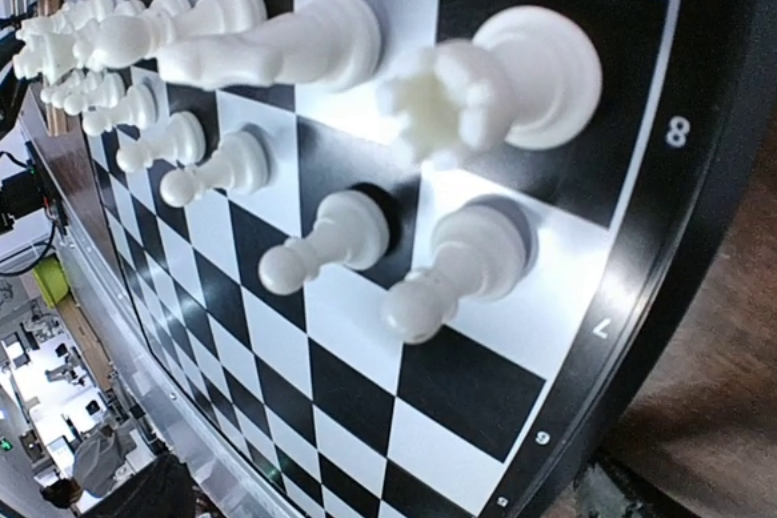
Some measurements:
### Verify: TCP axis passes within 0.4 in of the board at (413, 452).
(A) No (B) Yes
(A) No

